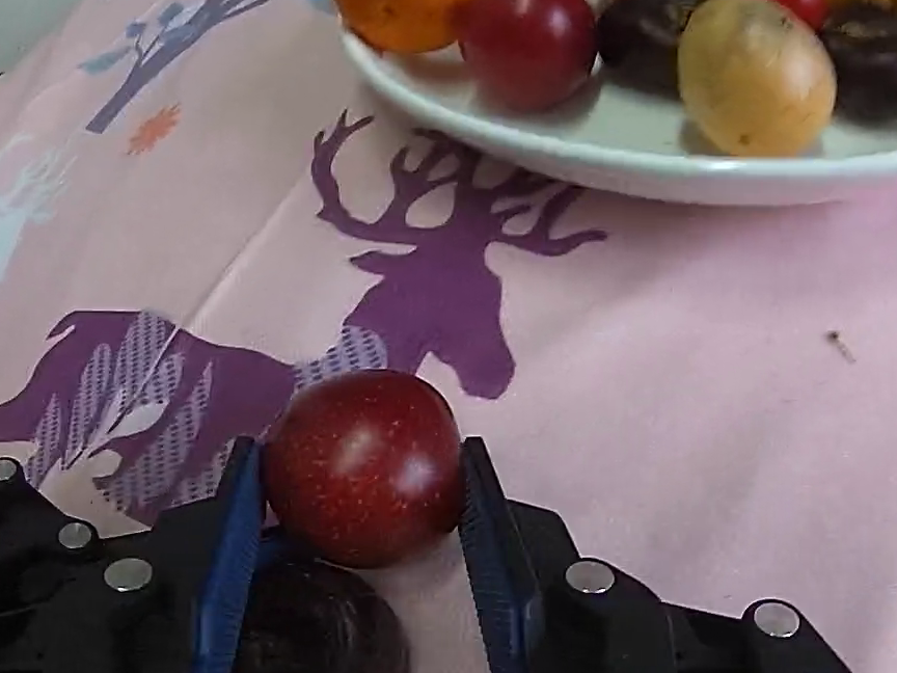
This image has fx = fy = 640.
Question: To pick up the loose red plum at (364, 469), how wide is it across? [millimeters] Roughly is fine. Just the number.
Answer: 35

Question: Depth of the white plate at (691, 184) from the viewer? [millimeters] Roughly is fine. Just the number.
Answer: 119

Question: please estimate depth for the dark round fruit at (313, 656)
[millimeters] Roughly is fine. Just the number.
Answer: 98

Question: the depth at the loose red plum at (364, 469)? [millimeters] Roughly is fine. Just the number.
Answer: 104

